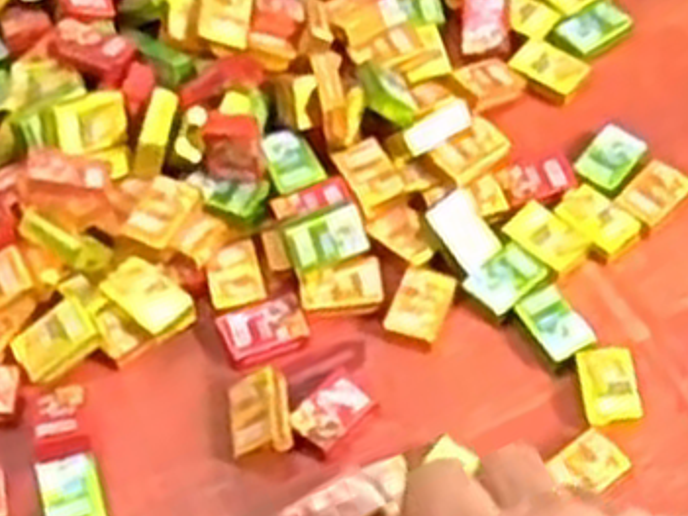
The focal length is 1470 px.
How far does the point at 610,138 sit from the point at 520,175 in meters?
0.04

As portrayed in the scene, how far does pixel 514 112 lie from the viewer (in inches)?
20.12

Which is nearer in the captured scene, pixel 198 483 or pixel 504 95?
pixel 198 483

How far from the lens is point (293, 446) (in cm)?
43.6

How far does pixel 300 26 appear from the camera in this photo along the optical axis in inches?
19.76

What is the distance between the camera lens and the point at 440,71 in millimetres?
522

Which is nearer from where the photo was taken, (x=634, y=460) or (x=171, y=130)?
(x=634, y=460)

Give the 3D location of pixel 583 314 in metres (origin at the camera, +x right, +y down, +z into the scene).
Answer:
(0.076, 0.018, 0.464)

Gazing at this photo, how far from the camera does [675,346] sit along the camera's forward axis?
0.46m

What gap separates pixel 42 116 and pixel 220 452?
121 millimetres

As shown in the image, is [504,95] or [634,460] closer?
[634,460]

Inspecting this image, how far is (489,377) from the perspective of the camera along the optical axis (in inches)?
17.83

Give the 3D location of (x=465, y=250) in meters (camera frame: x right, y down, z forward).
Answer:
(0.039, -0.003, 0.471)

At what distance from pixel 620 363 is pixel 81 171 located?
0.18 metres

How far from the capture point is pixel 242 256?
0.47 metres

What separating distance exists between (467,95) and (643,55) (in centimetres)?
7.1

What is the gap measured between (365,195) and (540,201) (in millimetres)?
58

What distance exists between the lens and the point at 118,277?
0.46 metres

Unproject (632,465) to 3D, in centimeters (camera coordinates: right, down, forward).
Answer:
(8.6, 6.2, 43.2)

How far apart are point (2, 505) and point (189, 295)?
0.08m

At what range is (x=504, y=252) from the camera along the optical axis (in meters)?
0.47
